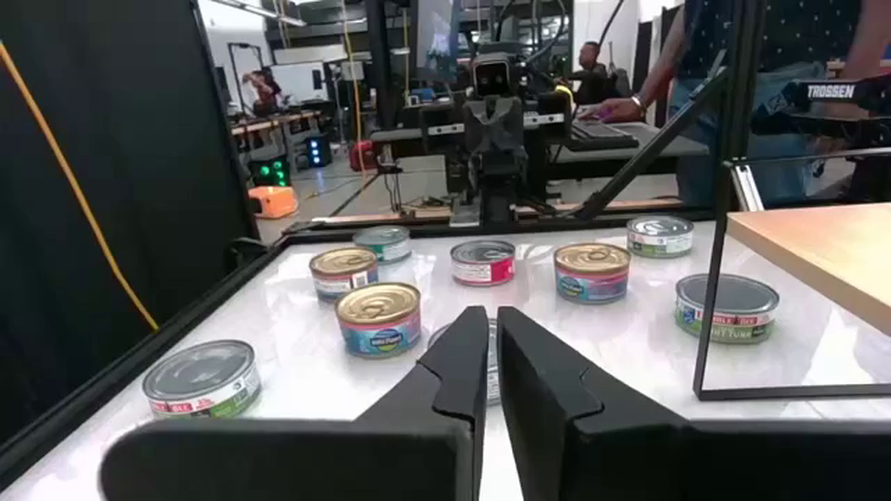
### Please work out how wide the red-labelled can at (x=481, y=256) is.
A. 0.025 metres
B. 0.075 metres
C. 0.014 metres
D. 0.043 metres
B

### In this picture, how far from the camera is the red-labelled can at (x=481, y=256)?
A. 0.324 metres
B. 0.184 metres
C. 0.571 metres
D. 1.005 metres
C

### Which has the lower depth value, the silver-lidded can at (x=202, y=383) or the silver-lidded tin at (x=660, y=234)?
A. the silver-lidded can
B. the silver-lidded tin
A

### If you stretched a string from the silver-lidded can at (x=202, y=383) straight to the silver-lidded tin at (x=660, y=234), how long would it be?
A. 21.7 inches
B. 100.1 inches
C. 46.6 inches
A

